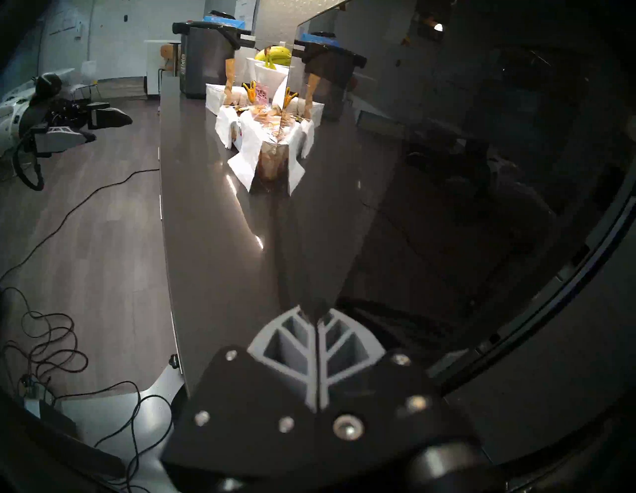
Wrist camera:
Input: how far away is the spot at pixel column 84, row 164 from the camera in this shot
Report lengths in cm.
Output: 189.3 centimeters
Input: What's the camera's distance to the spot at pixel column 170, row 248 in cm?
Output: 33.9 centimeters
Input: In terms of depth, which comes first from the camera: the spot at pixel column 175, row 105 or the spot at pixel column 278, row 428?
Output: the spot at pixel column 278, row 428
